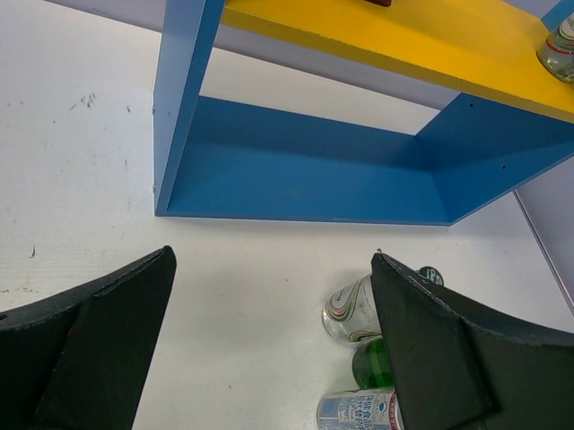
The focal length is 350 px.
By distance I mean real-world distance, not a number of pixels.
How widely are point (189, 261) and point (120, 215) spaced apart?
9.5cm

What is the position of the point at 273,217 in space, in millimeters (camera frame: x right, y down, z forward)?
(-16, 0, 479)

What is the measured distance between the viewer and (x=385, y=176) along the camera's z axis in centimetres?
61.0

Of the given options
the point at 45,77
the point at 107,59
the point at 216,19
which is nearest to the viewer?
the point at 216,19

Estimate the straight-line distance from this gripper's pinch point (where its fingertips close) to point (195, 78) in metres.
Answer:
0.164

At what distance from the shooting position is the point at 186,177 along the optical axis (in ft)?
1.470

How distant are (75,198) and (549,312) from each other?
0.797m

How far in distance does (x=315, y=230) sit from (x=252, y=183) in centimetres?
11.3

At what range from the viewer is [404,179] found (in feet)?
2.066

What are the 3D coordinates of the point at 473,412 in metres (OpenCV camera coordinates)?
(0.038, 0.039, 0.070)

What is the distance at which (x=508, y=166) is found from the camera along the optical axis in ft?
1.756

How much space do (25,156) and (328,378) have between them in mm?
433

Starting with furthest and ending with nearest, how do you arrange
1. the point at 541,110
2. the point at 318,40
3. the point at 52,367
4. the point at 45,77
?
the point at 45,77 → the point at 541,110 → the point at 318,40 → the point at 52,367

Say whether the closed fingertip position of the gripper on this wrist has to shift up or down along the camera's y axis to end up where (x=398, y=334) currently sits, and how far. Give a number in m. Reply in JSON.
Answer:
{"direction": "down", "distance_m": 0.020}

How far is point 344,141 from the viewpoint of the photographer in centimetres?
61.1

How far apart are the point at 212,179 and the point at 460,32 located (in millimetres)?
325

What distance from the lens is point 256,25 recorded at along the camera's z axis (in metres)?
0.228

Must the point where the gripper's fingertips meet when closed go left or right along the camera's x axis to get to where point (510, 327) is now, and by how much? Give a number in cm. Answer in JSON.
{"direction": "right", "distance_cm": 5.3}

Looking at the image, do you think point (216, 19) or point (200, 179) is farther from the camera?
point (200, 179)

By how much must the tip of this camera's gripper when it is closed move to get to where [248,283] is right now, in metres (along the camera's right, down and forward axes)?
(-0.039, 0.063, 0.281)

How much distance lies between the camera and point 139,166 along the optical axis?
0.442 meters

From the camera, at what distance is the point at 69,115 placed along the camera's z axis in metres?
0.435

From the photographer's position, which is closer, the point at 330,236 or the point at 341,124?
the point at 330,236

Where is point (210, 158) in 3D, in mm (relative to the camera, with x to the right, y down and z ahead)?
(-102, -81, 477)

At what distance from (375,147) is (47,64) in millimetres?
516

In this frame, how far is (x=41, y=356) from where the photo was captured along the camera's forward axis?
0.070 m

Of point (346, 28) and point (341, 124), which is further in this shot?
point (341, 124)
